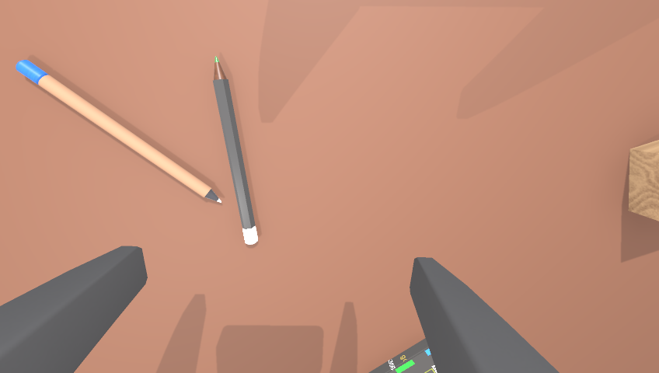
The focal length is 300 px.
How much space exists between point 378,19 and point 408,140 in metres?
0.076

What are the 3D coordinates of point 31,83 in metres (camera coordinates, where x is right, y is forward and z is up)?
(-0.168, 0.171, 0.058)

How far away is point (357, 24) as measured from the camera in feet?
0.592

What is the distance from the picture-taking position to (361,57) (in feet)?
0.610

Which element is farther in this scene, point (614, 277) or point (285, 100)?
point (614, 277)

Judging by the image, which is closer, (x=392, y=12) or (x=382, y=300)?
(x=392, y=12)

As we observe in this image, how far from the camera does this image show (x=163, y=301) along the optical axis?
0.718 feet

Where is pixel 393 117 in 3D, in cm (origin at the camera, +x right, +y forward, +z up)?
(4.2, 19.9, 4.5)

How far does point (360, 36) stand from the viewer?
183mm

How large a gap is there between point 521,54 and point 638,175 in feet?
0.438

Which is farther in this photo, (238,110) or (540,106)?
(540,106)

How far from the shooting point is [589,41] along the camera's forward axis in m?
0.198

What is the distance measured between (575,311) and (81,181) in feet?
1.296

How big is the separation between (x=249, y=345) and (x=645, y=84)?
34.6 cm

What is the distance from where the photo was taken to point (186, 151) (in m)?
0.191

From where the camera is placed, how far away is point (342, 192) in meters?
0.210

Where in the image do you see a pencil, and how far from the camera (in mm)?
[234,153], 186 mm

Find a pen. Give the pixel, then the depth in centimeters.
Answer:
[113, 128], 17.5 centimeters

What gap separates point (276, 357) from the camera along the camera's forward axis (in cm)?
24.4
